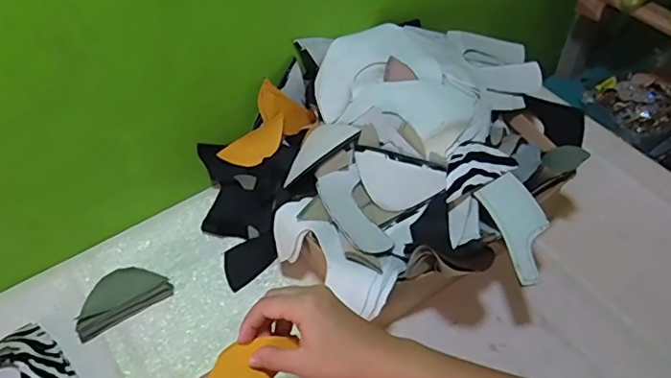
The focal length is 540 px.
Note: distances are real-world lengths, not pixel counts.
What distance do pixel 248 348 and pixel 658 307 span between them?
53.9 centimetres

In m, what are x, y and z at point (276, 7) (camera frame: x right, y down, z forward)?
(-0.074, -0.229, 0.681)

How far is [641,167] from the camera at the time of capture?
2.603 feet

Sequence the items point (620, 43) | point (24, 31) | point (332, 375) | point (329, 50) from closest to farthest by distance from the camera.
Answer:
1. point (332, 375)
2. point (24, 31)
3. point (329, 50)
4. point (620, 43)

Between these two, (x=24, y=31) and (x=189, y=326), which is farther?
(x=189, y=326)

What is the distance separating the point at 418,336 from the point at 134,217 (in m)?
0.43

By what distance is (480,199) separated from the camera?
2.029ft

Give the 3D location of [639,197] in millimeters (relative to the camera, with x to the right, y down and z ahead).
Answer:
(434, 12, 772)

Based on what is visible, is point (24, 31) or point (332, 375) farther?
point (24, 31)

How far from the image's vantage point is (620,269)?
713mm

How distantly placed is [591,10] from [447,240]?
62.5 cm

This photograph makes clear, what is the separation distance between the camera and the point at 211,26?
64.9 cm

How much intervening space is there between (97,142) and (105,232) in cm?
15.8

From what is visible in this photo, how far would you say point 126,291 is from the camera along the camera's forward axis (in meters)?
0.68

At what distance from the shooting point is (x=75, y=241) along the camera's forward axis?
73.5 centimetres

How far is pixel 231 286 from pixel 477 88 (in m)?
0.41

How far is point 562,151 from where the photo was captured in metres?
0.68

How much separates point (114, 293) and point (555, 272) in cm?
56.4

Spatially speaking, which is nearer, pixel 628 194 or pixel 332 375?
pixel 332 375

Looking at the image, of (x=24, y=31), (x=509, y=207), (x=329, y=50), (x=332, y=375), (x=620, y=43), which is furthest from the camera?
(x=620, y=43)

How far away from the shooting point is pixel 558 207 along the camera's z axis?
79.0cm

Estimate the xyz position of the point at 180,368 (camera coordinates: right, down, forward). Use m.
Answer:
(-0.181, 0.210, 0.633)

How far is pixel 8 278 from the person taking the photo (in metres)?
0.71
